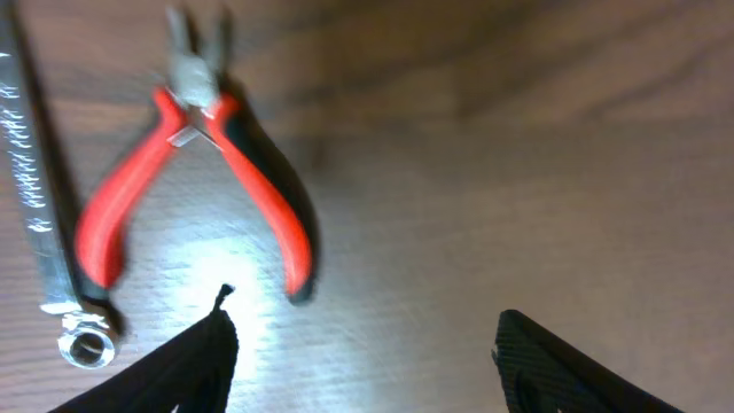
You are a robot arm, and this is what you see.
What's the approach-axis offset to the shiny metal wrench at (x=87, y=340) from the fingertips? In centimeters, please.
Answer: 3.9 centimeters
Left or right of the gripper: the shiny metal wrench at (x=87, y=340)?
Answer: left
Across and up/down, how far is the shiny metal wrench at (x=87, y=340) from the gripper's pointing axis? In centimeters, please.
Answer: left by 11.1 centimeters, down by 4.0 centimeters
